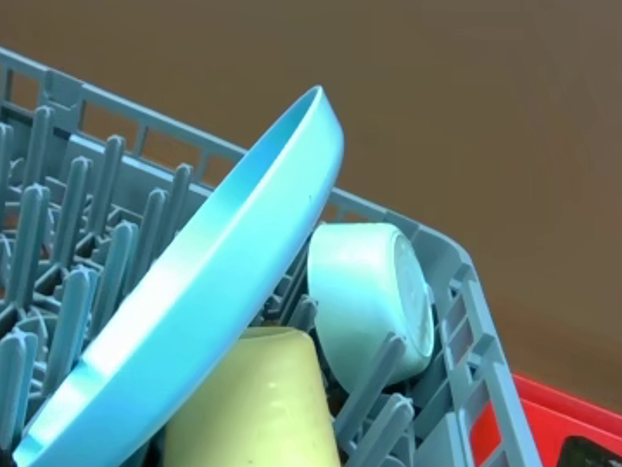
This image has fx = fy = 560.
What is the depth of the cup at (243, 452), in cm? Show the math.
Physical size: about 6.8 cm
Edge pixels: (163, 452), (337, 452)
Size in the image = 337 - 163 = 174 px
Depth = focal length * physical size / size in the image = 560 * 6.8 / 174 = 21.9 cm
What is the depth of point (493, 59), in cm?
53.9
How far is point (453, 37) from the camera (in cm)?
53.4
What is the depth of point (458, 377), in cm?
33.8
